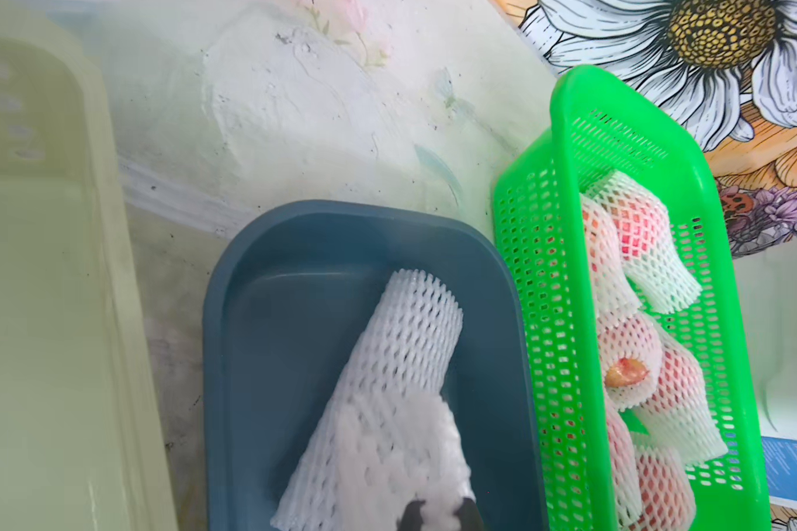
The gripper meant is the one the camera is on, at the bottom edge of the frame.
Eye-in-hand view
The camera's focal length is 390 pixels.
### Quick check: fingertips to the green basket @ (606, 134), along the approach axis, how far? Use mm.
The forward distance from the fingertips along the tool axis to the green basket @ (606, 134) is 284 mm.

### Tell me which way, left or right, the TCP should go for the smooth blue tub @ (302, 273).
The smooth blue tub @ (302, 273) is positioned to the gripper's left.

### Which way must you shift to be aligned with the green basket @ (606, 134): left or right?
In the photo, the green basket @ (606, 134) is found to the right of the gripper.

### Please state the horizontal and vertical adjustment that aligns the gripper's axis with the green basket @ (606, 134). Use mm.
To line the gripper up with the green basket @ (606, 134) in its own frame, it should move 133 mm to the right and 58 mm up.

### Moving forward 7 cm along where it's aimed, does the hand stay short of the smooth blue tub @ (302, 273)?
Yes

